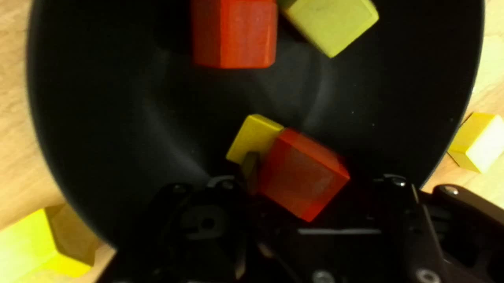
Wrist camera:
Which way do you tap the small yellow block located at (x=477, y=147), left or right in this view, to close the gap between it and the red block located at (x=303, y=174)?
left
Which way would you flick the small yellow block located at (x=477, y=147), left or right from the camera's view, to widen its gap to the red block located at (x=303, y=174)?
right
